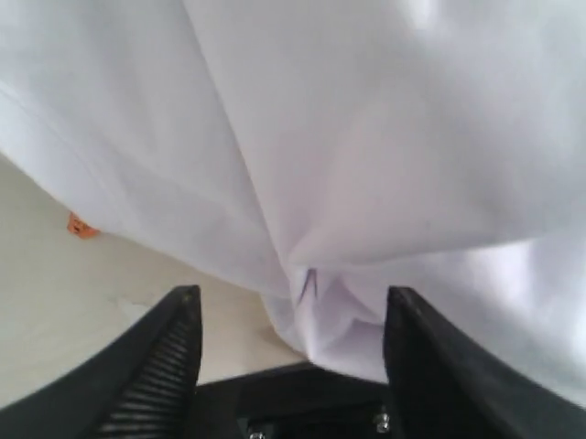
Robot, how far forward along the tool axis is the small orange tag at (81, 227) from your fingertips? roughly 12.4 cm
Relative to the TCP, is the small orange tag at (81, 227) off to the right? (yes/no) no
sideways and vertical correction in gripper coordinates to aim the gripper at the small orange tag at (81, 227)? 11.5 cm left and 2.9 cm down
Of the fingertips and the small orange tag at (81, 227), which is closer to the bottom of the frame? the fingertips
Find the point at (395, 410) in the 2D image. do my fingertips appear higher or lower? higher
